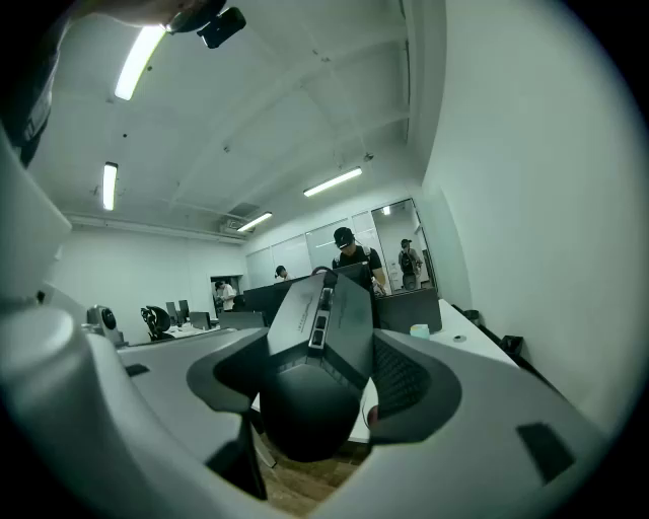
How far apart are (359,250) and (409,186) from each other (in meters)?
2.35

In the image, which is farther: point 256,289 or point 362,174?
point 362,174

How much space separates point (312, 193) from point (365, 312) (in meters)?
3.05

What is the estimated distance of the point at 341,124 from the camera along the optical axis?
6.978ft

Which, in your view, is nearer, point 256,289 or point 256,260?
point 256,289

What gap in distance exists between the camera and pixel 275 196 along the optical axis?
382.5 cm

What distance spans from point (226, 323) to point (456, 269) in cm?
318.9

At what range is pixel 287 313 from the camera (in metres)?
0.10

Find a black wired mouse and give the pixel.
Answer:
[313,406]

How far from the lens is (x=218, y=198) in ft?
10.30

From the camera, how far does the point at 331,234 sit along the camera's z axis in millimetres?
3464

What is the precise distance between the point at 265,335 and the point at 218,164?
335.2 cm

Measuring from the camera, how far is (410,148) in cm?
263.7

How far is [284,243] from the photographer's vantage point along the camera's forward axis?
398.5 cm

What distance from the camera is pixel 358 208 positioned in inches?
125.01

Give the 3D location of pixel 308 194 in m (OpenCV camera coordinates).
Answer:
(-0.315, -1.217, 2.872)

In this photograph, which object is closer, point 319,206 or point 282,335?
point 282,335

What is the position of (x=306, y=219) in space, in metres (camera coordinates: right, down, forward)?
(-0.445, -0.902, 3.688)
